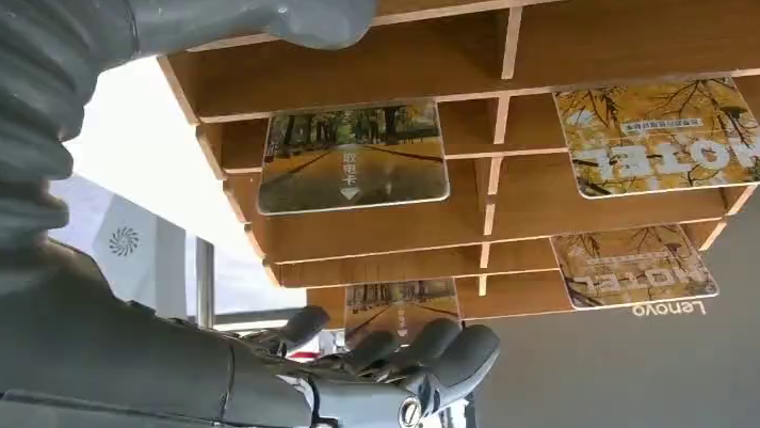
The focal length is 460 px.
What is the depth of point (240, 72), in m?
0.157
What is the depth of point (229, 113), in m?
0.151
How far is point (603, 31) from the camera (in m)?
0.149
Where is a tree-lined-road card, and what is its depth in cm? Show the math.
Position in the image: (630, 267)
Opposite edges: (562, 274), (701, 259)
Apparent span = √((701 - 562)² + (274 - 259)²) = 140 px
Real span ≈ 5.5 cm
Depth = focal length × real span / apparent span = 460 × 5.5 / 140 = 18.1 cm
